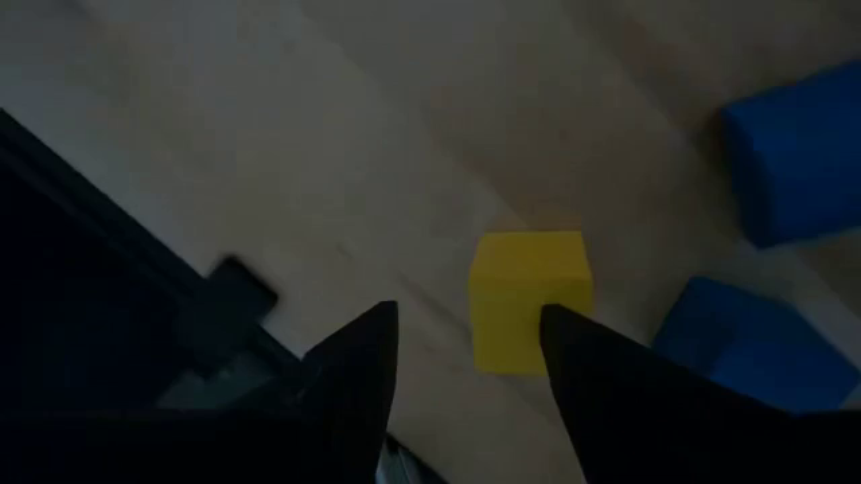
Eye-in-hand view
The distance separating the yellow block from the fingertips is 1.8 cm.
